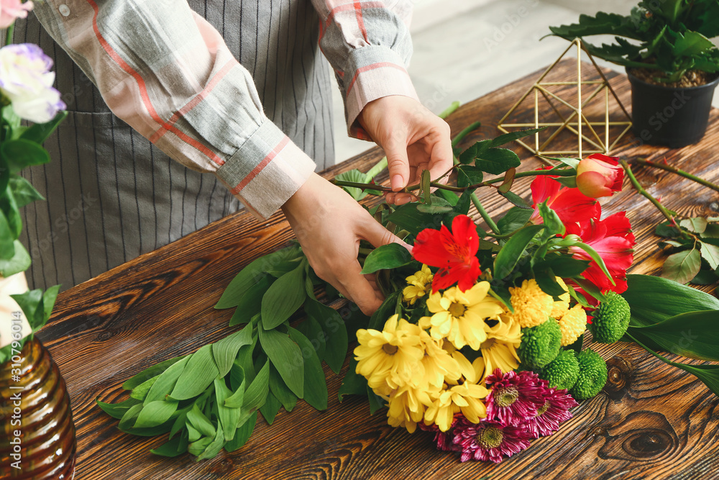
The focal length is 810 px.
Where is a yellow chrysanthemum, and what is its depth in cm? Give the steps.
Pixel: (461, 314)
Edge pixels: (422, 327), (498, 303)
Size in the image = √((498 − 422)² + (327 − 303)²) = 80 px
Real size ≈ 7.1 cm
Depth = focal length × real size ÷ size in the image = 810 × 7.1 ÷ 80 = 71.9 cm
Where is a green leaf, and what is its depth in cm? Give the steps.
Pixel: (254, 275)
Edge pixels: (215, 306), (298, 245)
Size in the image = √((298 − 215)² + (306 − 245)²) = 103 px
Real size ≈ 11.8 cm
Depth = focal length × real size ÷ size in the image = 810 × 11.8 ÷ 103 = 92.8 cm
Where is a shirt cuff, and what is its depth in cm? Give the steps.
Pixel: (266, 170)
Edge pixels: (239, 200), (291, 140)
Size in the image = √((291 − 239)² + (200 − 140)²) = 79 px
Real size ≈ 8.6 cm
Depth = focal length × real size ÷ size in the image = 810 × 8.6 ÷ 79 = 88.2 cm
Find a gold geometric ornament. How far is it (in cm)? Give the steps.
Pixel: (572, 111)
Edge pixels: (502, 117), (623, 107)
Size in the image = √((623 − 502)² + (117 − 107)²) = 121 px
Real size ≈ 17.4 cm
Depth = focal length × real size ÷ size in the image = 810 × 17.4 ÷ 121 = 116.5 cm
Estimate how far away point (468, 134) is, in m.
1.16
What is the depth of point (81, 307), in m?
0.93
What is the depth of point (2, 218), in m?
0.59
